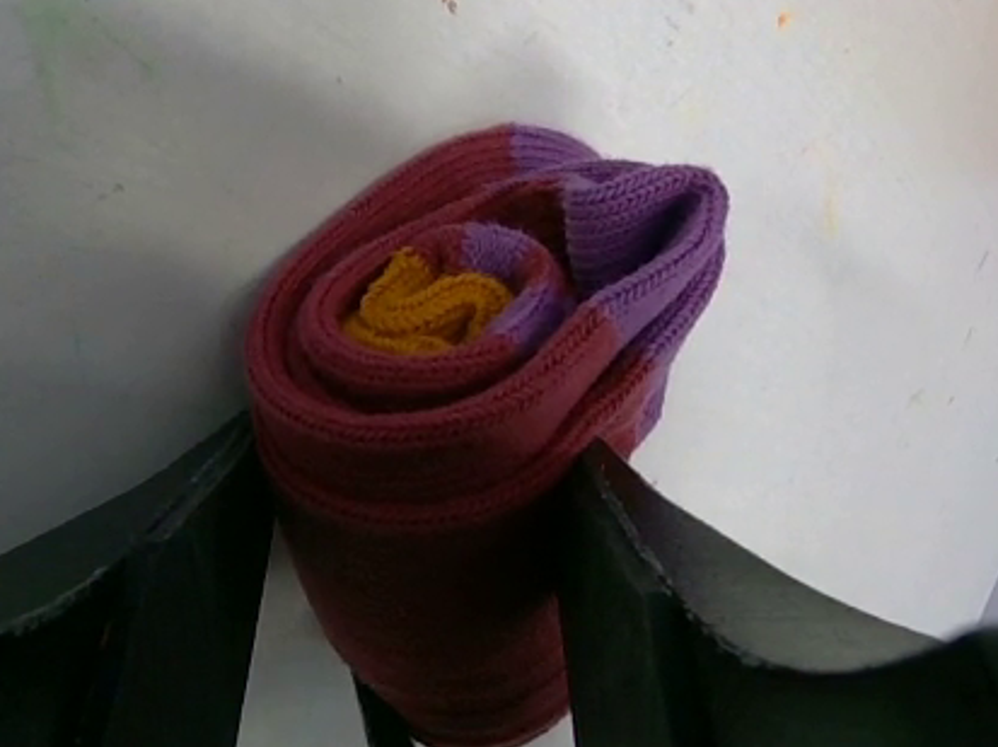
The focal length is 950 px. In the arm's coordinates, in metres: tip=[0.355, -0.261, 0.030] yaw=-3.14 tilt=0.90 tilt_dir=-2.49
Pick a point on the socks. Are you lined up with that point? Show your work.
Socks: at (477, 354)
Spot straight below the gripper: (337, 396)
Gap right in the image ≈ -0.007 m (measured parallel to the ground, though from here the point appears right of the landing spot)
Gap up in the image ≈ 0.023 m
Image right, in the arm's axes = (cos(yaw), sin(yaw)) = (cos(-3.14), sin(-3.14)) = (-1.000, -0.002)
Image up, in the arm's axes = (-sin(yaw), cos(yaw)) = (0.002, -1.000)
Move = gap right · image right + gap up · image up = -0.007 · (-1.000, -0.002) + 0.023 · (0.002, -1.000) = (0.007, -0.023) m
Goal = tip + move = (0.355, -0.261) + (0.007, -0.023) = (0.362, -0.284) m
Length of the move = √(0.007² + (-0.023)²) = 0.024 m
Lined up (within 0.02 m)? 0.024 ≥ 0.02, so no
